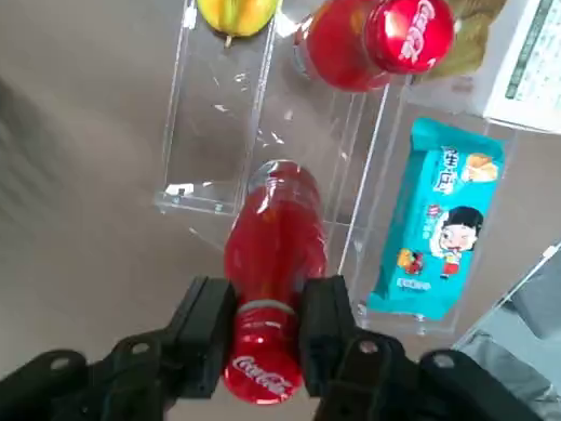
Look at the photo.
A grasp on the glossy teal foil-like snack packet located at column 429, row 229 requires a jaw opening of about 5.0 centimetres.
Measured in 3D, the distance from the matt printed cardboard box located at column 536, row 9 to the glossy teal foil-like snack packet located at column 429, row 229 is 12.7 centimetres.
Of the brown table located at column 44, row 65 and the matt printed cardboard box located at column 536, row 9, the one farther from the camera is the brown table.
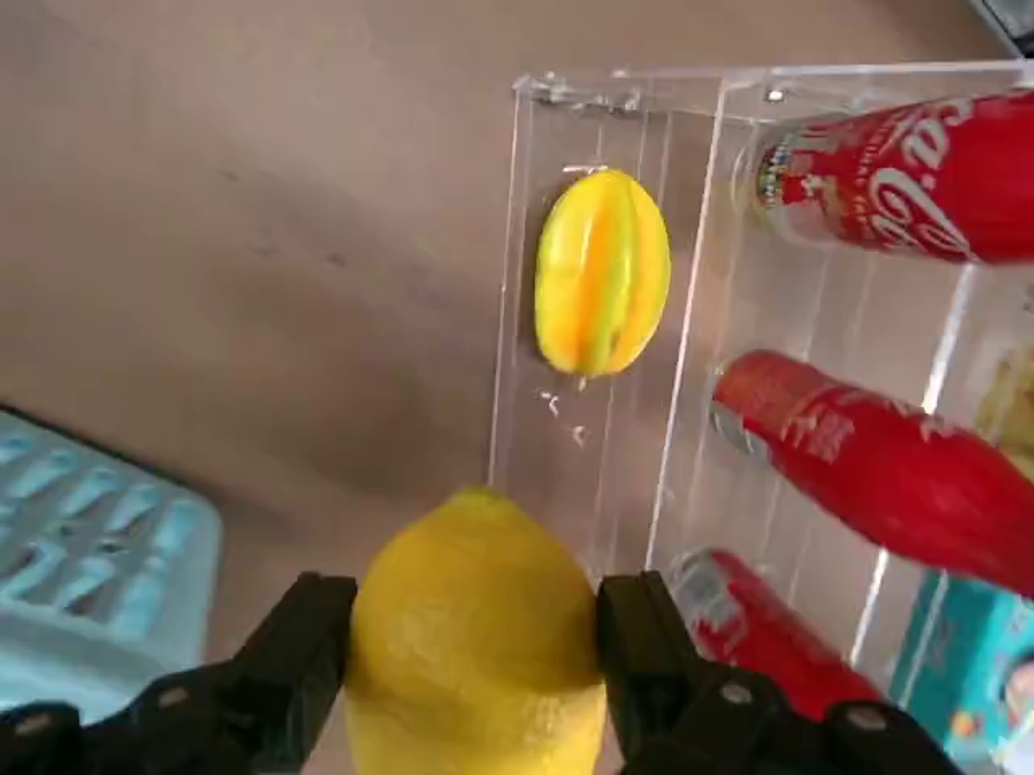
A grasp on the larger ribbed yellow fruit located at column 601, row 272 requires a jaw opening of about 6.9 centimetres.
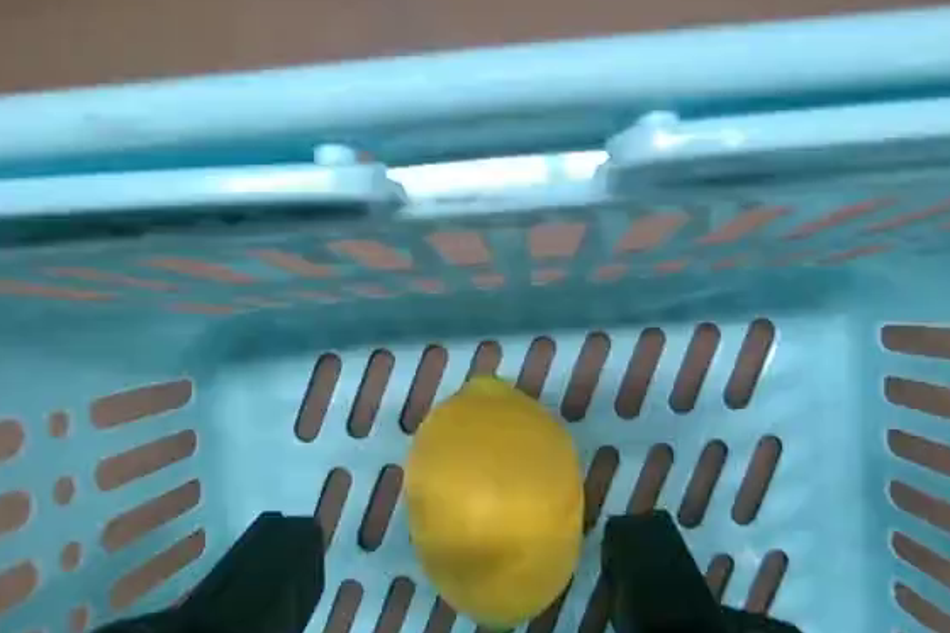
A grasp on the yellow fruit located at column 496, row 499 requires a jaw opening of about 5.9 centimetres.
